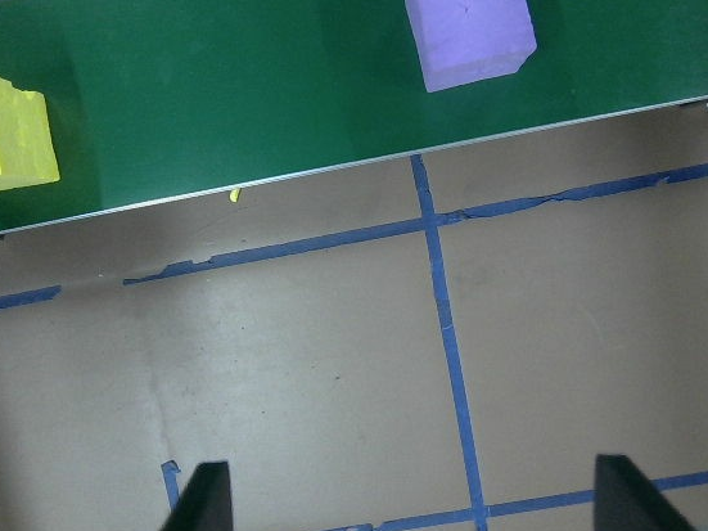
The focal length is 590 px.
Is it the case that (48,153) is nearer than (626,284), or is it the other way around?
(48,153)

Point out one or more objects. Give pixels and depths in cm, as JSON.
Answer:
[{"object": "purple block", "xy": [470, 19], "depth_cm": 34.0}]

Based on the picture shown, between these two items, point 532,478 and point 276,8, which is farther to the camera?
point 532,478

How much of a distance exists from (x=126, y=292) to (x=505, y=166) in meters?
0.32

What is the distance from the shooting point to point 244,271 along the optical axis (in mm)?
482

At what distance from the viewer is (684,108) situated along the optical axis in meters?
0.45

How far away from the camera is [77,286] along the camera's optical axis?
49.2 cm

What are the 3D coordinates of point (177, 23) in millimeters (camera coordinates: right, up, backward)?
(-117, 160, -394)

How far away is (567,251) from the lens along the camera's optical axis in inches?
18.24

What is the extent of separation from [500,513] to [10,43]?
508 mm

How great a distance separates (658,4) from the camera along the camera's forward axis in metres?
0.37

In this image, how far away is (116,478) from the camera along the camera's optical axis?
0.51 m

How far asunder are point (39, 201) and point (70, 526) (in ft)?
0.95

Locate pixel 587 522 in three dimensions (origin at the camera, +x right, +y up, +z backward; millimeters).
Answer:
(192, -211, -487)

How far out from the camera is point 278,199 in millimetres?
473

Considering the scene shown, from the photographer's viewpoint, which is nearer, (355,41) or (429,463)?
(355,41)

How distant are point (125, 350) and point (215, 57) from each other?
0.25 meters

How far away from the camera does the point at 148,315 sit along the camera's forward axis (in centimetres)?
49.1
